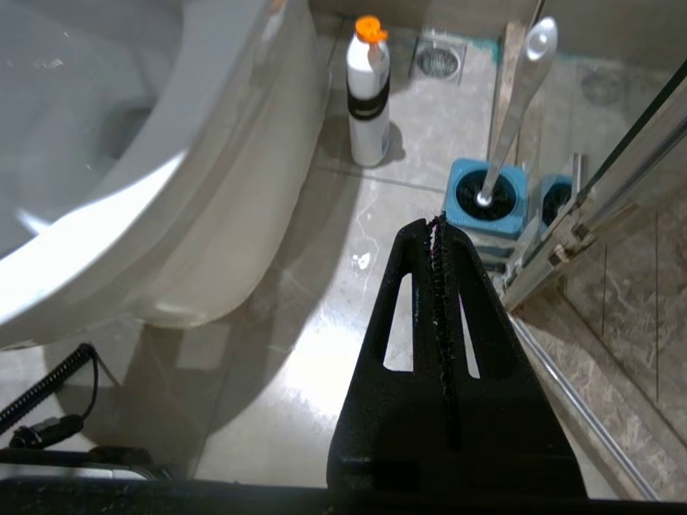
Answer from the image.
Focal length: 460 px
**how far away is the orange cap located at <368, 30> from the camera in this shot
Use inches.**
Roughly 21.6 inches.

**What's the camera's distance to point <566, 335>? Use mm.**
Close to 615 millimetres.

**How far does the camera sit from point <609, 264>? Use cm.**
The camera is 67.7 centimetres from point <609, 264>.

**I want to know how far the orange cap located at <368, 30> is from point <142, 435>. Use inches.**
Around 24.1 inches, point to point.

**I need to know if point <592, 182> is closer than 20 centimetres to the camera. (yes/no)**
No

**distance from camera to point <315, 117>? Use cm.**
Estimated at 77.0 centimetres.

